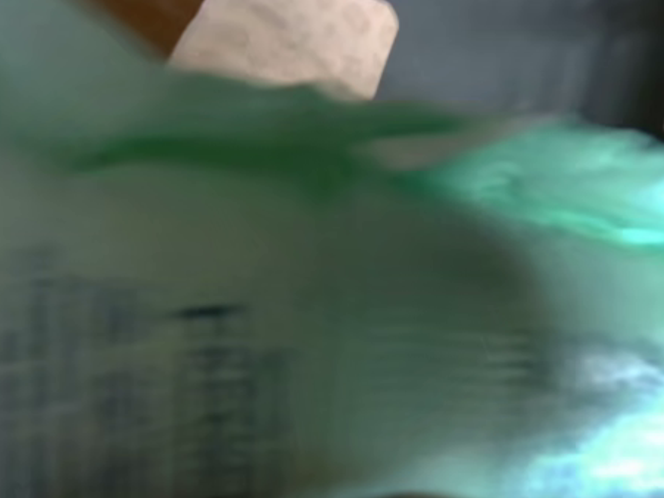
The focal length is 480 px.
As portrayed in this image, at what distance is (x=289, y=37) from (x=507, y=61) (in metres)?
0.06

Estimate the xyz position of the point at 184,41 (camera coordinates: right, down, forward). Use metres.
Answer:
(-0.033, -0.047, 0.113)

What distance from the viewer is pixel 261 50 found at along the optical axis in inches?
4.59

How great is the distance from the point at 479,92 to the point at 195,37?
7.4 cm

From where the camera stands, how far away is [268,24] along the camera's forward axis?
4.59 inches

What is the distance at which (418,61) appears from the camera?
0.13 metres

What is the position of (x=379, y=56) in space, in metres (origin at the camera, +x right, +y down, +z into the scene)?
(0.012, -0.050, 0.123)

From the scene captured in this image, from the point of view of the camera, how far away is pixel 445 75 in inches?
5.02

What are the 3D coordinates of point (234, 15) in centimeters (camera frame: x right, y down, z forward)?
(-2.2, -5.5, 11.5)

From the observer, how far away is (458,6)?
0.12 metres

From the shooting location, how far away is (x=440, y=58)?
0.13 m

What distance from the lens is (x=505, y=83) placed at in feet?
0.42

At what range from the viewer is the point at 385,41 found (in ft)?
0.40

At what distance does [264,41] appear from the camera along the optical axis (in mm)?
117
